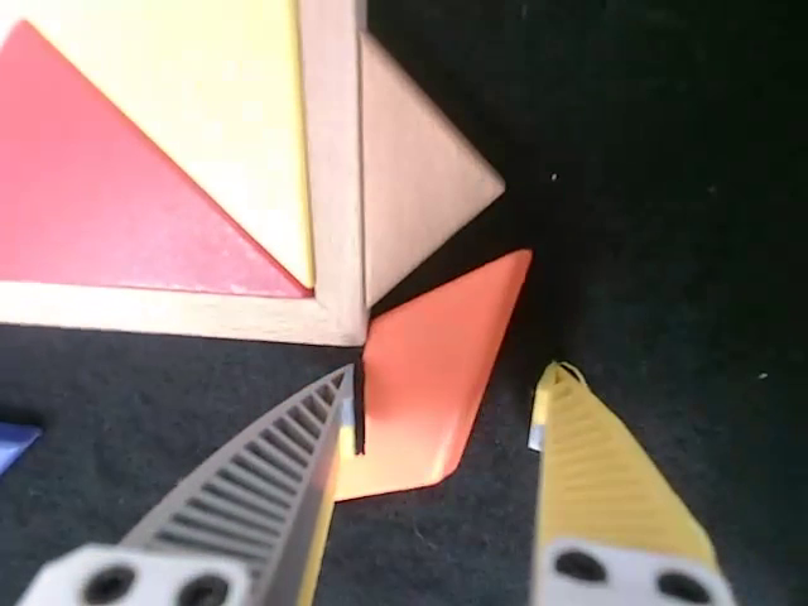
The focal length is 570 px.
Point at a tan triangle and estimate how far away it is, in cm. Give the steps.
Location: (410, 171)
Opposite edges: (364, 169), (489, 166)
Span in the image = sqrt((489 - 364)^2 + (169 - 166)^2) = 125 px
Actual span ≈ 2.3 cm
Distance from the camera = focal length * actual span / span in the image = 570 * 2.3 / 125 = 10.5 cm
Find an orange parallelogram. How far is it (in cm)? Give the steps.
Location: (436, 366)
Opposite edges: (364, 351), (484, 394)
Span in the image = sqrt((484 - 364)^2 + (394 - 351)^2) = 127 px
Actual span ≈ 2.7 cm
Distance from the camera = focal length * actual span / span in the image = 570 * 2.7 / 127 = 12.1 cm
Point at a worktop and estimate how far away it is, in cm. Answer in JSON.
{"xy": [657, 190], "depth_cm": 10.2}
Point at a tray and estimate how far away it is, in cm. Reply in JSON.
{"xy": [331, 190], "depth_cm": 10.7}
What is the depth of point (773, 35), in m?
0.09
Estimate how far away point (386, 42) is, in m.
0.10
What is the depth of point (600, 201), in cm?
10.4
